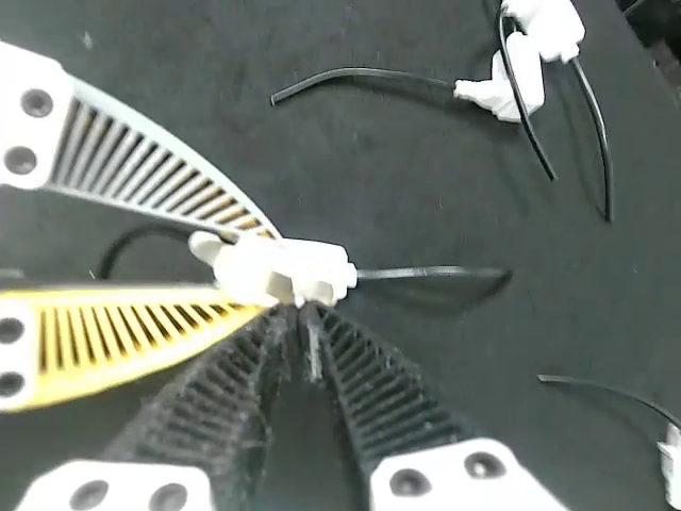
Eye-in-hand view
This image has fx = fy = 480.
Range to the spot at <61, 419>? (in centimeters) 23.8cm
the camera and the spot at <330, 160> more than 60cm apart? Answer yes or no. no
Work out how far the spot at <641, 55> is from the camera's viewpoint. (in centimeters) 38.6cm
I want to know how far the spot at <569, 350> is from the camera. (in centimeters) 33.1cm
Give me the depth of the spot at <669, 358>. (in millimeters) 349mm
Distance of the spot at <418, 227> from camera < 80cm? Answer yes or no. yes
